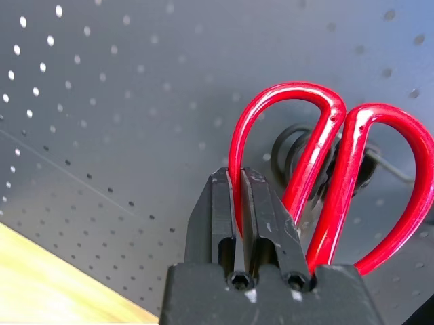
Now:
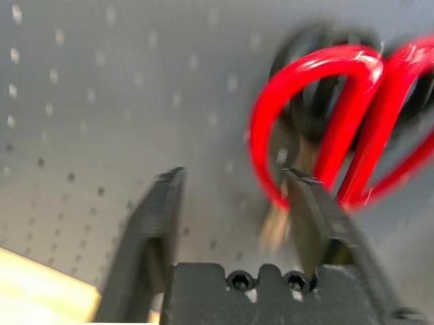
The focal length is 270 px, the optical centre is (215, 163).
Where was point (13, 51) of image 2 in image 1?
[92, 98]
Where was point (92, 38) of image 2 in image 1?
[150, 98]
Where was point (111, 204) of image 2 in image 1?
[135, 215]
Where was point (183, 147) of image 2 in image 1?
[199, 179]
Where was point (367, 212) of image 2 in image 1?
hidden
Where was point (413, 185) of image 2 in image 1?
[362, 227]
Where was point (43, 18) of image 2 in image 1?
[119, 82]
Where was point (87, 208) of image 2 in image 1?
[114, 216]
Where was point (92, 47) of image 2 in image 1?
[148, 104]
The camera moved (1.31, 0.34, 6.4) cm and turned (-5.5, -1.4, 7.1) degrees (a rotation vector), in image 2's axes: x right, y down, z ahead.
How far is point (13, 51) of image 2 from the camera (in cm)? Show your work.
In image 1: (92, 98)
Lens distortion: small
Without the rotation = (92, 98) rotated by (5.5, 1.4, -7.1) degrees = (88, 87)
Shift in x = 88 - 13 = 75 px
Pixels from centre = 88 - 215 = -127 px
Depth = (focal length × move right - pixels from centre × move ahead) / shift = (270 × 1.31 - (-127) × 6.4) / 75 = (353.7 - (-812.8)) / 75 = 1166.5 / 75 = 15.6 cm
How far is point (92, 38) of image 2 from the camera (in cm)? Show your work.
In image 1: (150, 98)
Lens distortion: small
Without the rotation = (150, 98) rotated by (5.5, 1.4, -7.1) degrees = (146, 79)
Shift in x = 146 - 92 = 54 px
Pixels from centre = 146 - 215 = -69 px
Depth = (focal length × move right - pixels from centre × move ahead) / shift = (270 × 1.31 - (-69) × 6.4) / 54 = (353.7 - (-441.6)) / 54 = 795.3 / 54 = 14.7 cm
